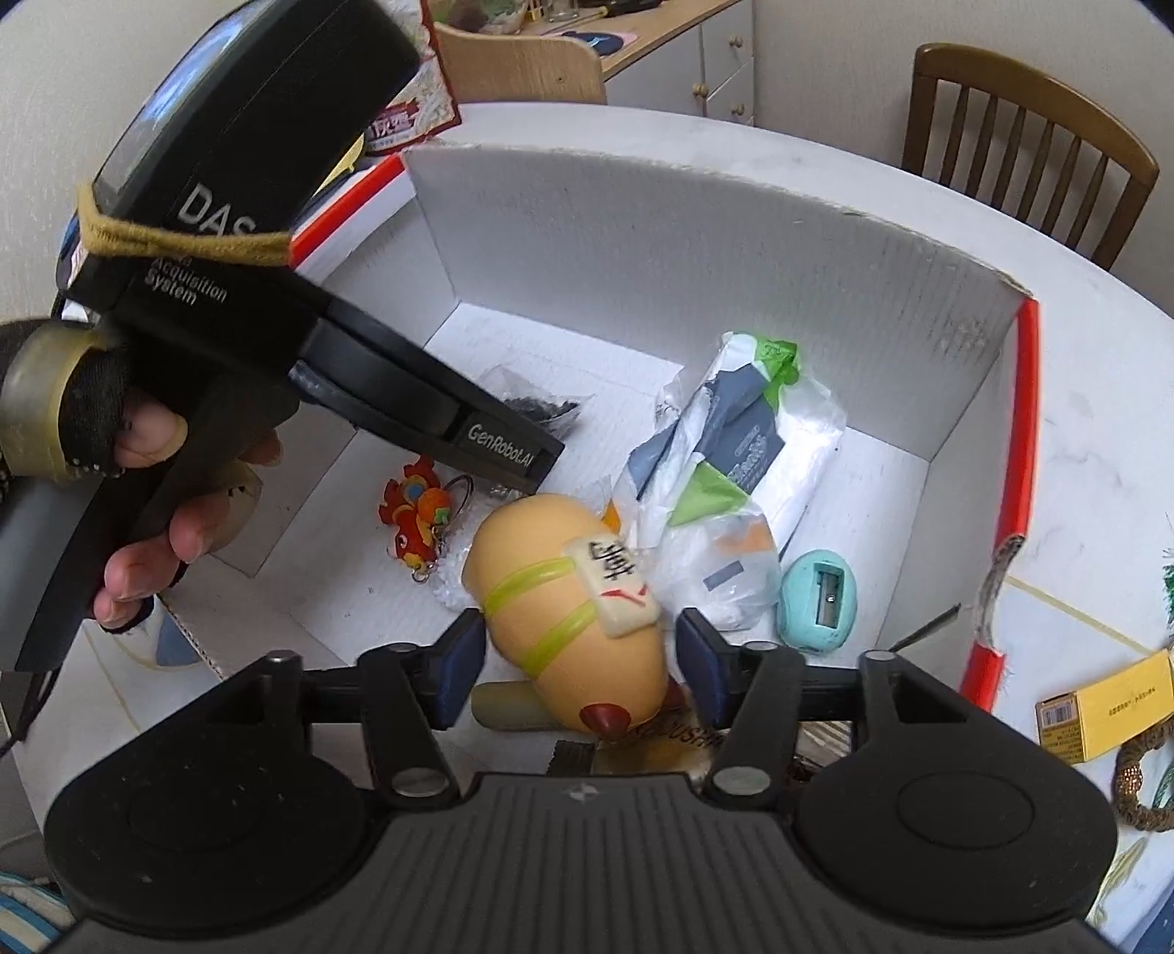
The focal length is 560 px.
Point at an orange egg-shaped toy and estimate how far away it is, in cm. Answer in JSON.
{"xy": [573, 609], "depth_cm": 12.1}
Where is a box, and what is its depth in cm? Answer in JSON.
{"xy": [660, 243], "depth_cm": 20.4}
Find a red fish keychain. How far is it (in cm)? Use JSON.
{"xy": [414, 514], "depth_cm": 22.8}
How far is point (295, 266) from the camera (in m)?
0.199
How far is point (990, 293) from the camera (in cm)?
13.2
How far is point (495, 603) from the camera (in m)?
0.128
